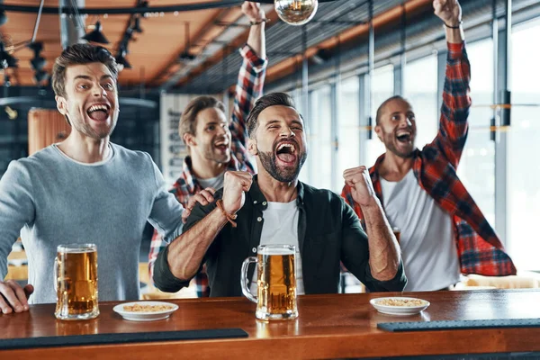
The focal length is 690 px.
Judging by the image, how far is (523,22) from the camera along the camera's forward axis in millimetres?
6688

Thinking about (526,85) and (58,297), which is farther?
(526,85)

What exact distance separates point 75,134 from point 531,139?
5.74m

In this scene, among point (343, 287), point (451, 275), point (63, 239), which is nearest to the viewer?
point (63, 239)

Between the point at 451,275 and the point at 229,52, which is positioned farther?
the point at 229,52

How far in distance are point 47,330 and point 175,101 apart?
1525 centimetres

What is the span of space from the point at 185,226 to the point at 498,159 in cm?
558

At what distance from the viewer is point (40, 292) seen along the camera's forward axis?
2.29m

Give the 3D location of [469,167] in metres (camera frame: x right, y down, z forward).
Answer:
(2.32, -0.14, 7.96)

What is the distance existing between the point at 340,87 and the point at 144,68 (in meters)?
5.74

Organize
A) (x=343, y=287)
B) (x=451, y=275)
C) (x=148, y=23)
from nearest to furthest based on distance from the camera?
(x=451, y=275) < (x=343, y=287) < (x=148, y=23)

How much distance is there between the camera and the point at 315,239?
235cm

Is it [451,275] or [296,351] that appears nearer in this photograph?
[296,351]

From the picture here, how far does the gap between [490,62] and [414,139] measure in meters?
4.34

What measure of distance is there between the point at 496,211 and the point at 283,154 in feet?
18.0

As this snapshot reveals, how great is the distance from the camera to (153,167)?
2.59 metres

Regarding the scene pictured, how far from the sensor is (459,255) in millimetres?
3361

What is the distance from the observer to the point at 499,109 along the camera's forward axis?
4152 mm

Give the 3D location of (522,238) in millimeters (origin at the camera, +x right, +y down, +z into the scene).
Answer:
(2683, 617, 7281)

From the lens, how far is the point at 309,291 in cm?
230

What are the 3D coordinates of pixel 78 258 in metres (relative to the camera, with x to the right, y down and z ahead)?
(-0.47, 0.19, 1.69)

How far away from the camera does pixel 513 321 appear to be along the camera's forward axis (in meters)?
1.67

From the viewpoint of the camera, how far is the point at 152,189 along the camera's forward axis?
2.53m
